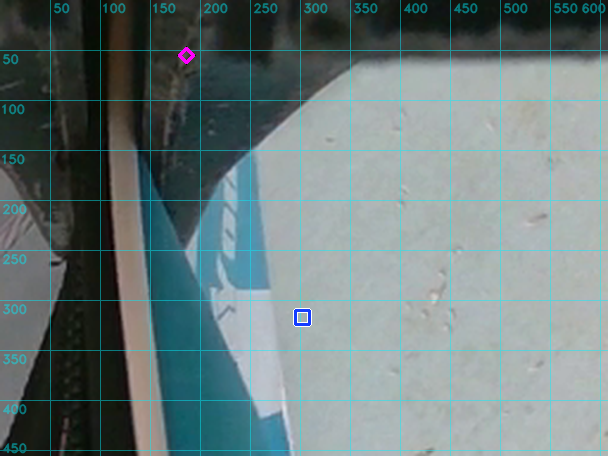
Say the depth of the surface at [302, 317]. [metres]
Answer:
Roughly 0.266 meters.
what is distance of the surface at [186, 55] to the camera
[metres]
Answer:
Its depth is about 0.080 meters.
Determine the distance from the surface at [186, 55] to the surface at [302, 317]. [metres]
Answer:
That's roughly 0.189 meters.
